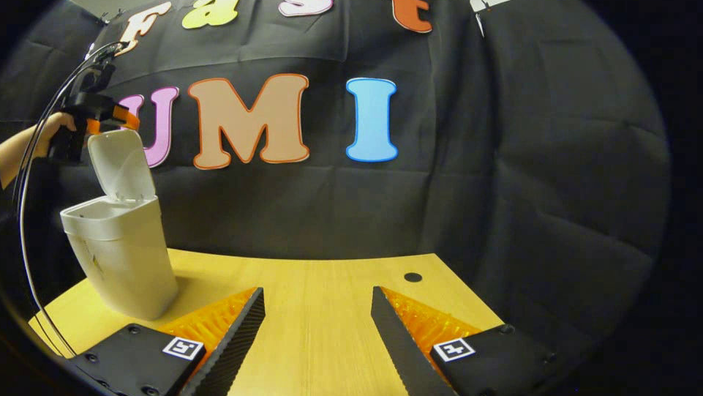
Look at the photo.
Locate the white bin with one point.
x=121, y=263
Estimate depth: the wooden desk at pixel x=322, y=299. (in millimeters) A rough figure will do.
559
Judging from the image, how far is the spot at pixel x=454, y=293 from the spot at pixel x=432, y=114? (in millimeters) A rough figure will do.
650
